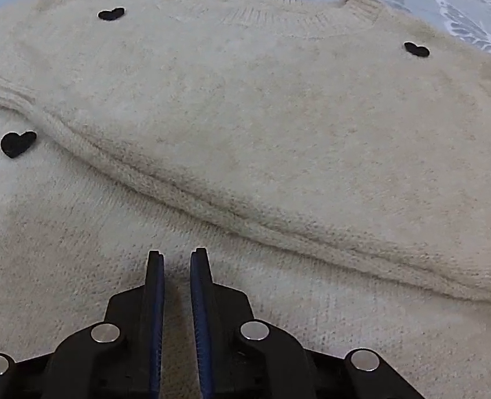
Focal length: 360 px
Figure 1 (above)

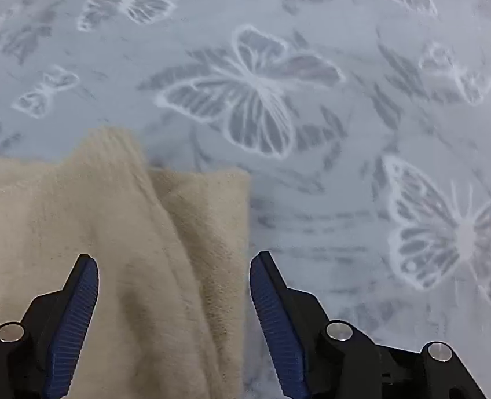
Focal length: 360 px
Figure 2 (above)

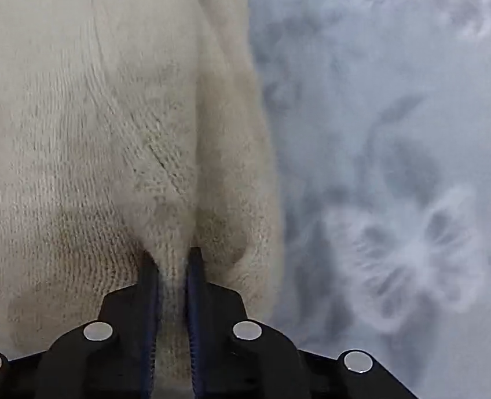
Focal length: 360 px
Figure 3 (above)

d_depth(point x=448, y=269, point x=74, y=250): 2.1 centimeters.
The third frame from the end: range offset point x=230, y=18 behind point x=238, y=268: 10.5 centimeters.
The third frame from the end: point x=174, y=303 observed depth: 11.6 centimeters.
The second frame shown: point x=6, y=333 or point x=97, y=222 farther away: Point x=97, y=222.
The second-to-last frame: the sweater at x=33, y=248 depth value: 17.1 centimeters.
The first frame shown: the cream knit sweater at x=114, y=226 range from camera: 13.0 centimeters.
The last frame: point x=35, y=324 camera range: 10.9 centimeters.
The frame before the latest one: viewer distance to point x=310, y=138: 22.8 centimeters.
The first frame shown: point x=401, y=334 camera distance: 11.3 centimeters.
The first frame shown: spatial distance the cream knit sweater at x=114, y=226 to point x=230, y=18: 17.5 centimeters.
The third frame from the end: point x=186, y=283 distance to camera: 12.0 centimeters.
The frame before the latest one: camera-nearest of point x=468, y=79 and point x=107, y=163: Point x=107, y=163.
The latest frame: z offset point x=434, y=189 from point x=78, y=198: 3.0 centimeters.
